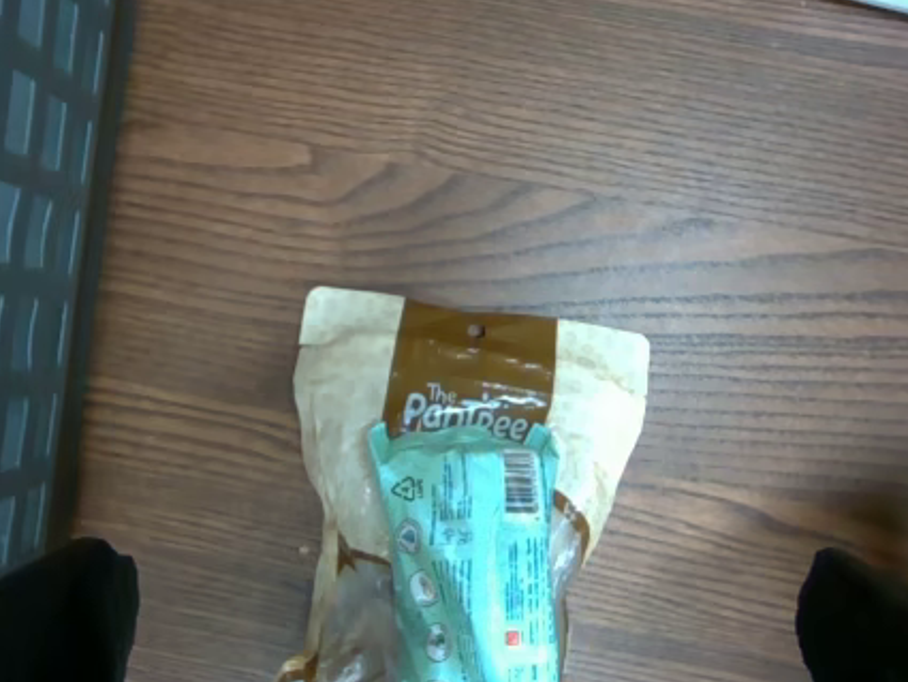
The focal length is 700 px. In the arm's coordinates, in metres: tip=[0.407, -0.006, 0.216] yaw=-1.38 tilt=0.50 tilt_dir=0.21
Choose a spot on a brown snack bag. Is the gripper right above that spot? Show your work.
Brown snack bag: at (479, 377)
Spot straight below the gripper: (459, 438)
Error right in the image ~ 0.008 m
Error up in the image ~ 0.024 m
Image right, in the arm's axes = (cos(yaw), sin(yaw)) = (cos(-1.38), sin(-1.38)) = (0.190, -0.982)
Image up, in the arm's axes = (-sin(yaw), cos(yaw)) = (0.982, 0.190)
Move = error right * image right + error up * image up = 0.008 * (0.190, -0.982) + 0.024 * (0.982, 0.190) = (0.025, -0.003) m
Goal = tip + move = (0.407, -0.006) + (0.025, -0.003) = (0.432, -0.009) m
Distance to move = sqrt(0.025**2 + (-0.003)**2) = 0.025 m
Lined up (within 0.02 m)? 0.025 >= 0.02, so no
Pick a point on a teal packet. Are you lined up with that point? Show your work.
Teal packet: at (479, 569)
Spot straight below the gripper: (459, 438)
Error right in the image ~ 0.008 m
Error up in the image ~ -0.048 m
Image right, in the arm's axes = (cos(yaw), sin(yaw)) = (cos(-1.38), sin(-1.38)) = (0.190, -0.982)
Image up, in the arm's axes = (-sin(yaw), cos(yaw)) = (0.982, 0.190)
Move = error right * image right + error up * image up = 0.008 * (0.190, -0.982) + (-0.048) * (0.982, 0.190) = (-0.046, -0.017) m
Goal = tip + move = (0.407, -0.006) + (-0.046, -0.017) = (0.361, -0.023) m
Distance to move = sqrt((-0.046)**2 + (-0.017)**2) = 0.049 m
Lined up (within 0.02 m)? 0.049 >= 0.02, so no
